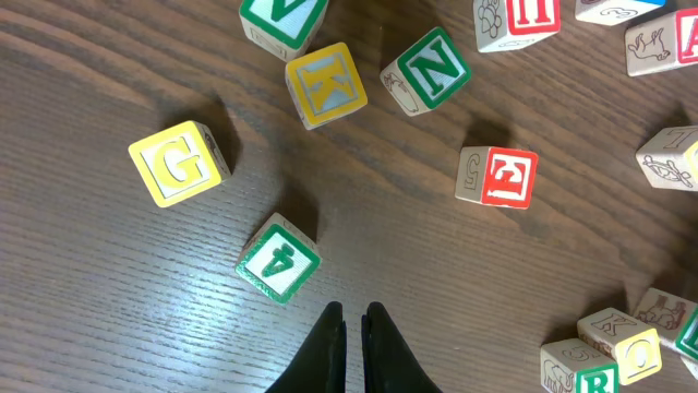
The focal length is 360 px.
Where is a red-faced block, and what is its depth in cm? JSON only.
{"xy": [495, 168], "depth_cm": 18.2}
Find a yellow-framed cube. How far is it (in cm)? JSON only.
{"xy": [178, 157], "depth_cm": 15.3}
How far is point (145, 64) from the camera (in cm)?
17.4
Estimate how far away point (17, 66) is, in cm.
16.4
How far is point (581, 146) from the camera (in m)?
0.224
